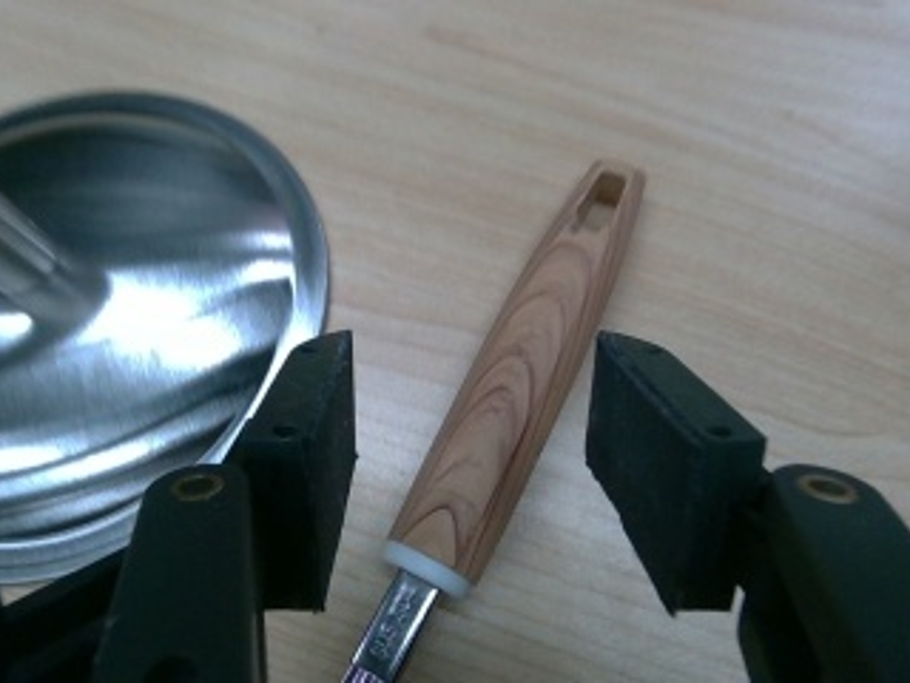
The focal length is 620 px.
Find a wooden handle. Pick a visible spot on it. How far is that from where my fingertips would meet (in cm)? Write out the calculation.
Where the fingertips would meet: pixel (471, 377), depth ≈ 11.2 cm
Wooden handle: pixel (476, 470), depth ≈ 13.2 cm
Forward = object depth - fingertip depth = 13.2 - 11.2 = 2.0 cm
Right of the fingertips ≈ 0.3 cm
Down from the fingertips ≈ 2.1 cm
Straight-line distance = √(forward² + right² + down²) = √(2.0² + 0.3² + 2.1²) = 2.9 cm
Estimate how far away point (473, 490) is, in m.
0.130
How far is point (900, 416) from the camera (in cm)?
15.2
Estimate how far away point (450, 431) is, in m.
0.139
